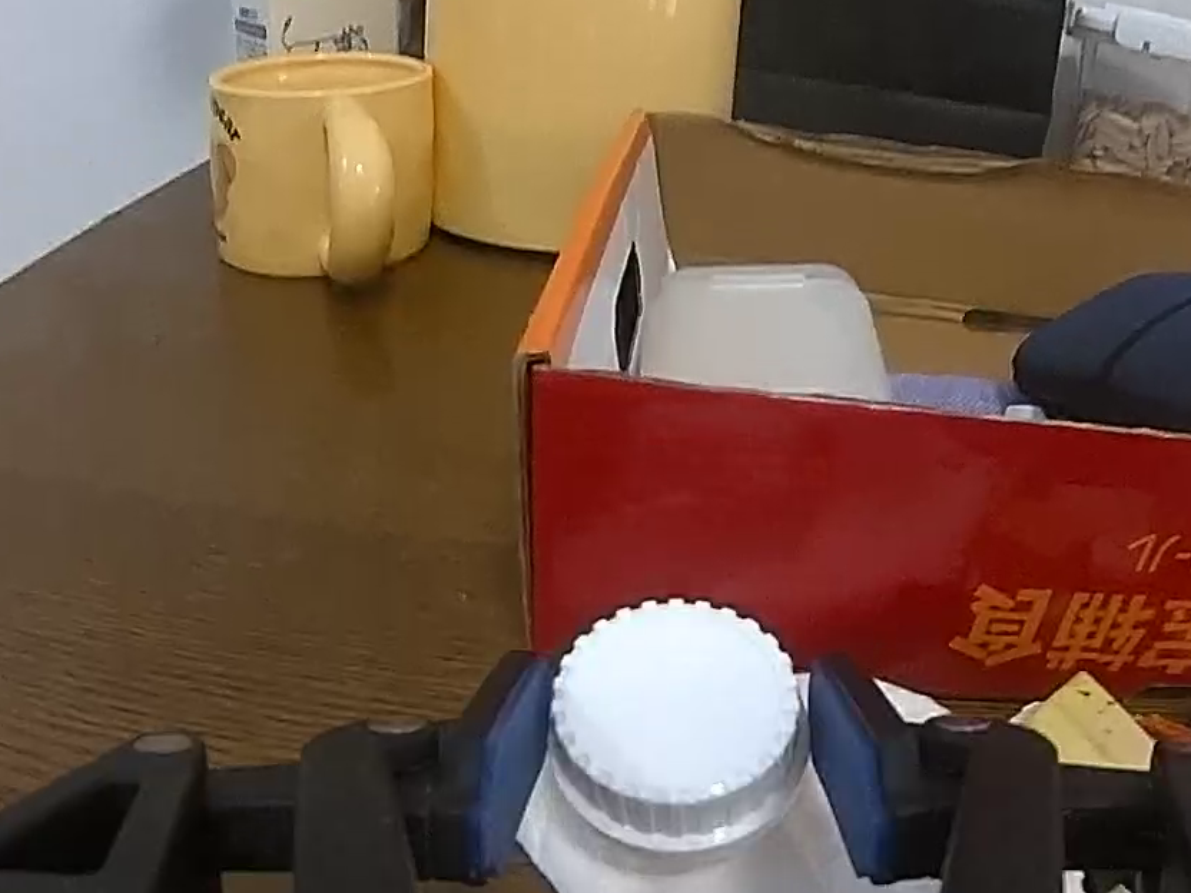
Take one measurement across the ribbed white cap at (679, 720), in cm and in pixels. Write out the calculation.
True size: about 3.8 cm
Edge pixels: (679, 601), (679, 850)
Size in the image = 850 - 601 = 249 px
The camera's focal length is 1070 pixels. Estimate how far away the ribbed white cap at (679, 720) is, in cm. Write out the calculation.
Distance from the camera = focal length * true size / size in the image = 1070 * 3.8 / 249 = 16.3 cm
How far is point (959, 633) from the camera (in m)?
0.206
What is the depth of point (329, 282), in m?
0.403
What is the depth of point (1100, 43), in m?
0.495
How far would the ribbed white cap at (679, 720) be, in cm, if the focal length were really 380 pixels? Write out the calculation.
Distance from the camera = focal length * true size / size in the image = 380 * 3.8 / 249 = 5.8 cm
